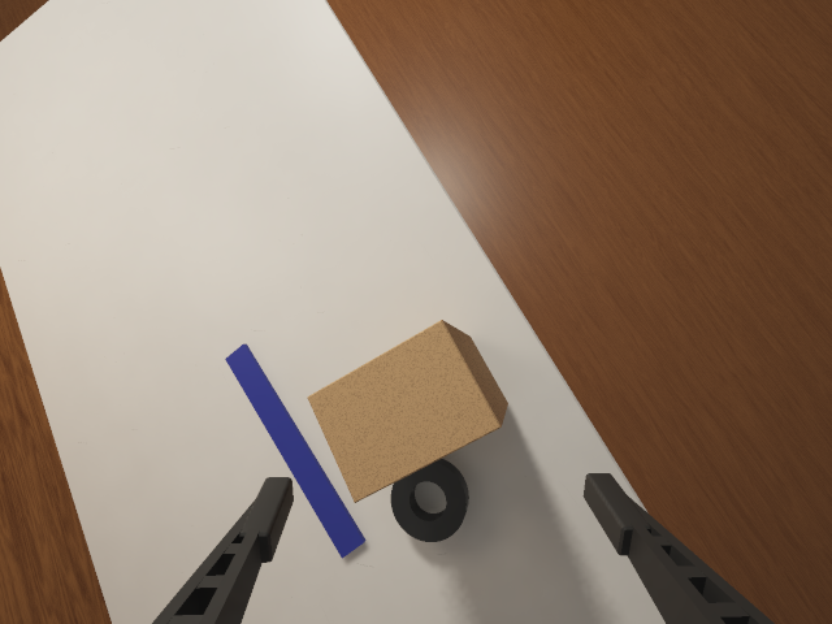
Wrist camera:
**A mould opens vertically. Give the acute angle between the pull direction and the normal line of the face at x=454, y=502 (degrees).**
0

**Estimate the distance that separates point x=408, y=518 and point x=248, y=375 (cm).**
21

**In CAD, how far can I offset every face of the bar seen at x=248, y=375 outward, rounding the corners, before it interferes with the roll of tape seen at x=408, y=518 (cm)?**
4

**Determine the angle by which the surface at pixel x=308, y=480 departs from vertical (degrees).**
90

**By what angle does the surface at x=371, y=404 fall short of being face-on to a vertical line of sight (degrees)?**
0

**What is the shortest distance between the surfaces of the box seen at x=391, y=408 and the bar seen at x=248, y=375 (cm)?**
9

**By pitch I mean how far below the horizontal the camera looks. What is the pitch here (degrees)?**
75

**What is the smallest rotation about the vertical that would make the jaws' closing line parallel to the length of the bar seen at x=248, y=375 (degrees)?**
54

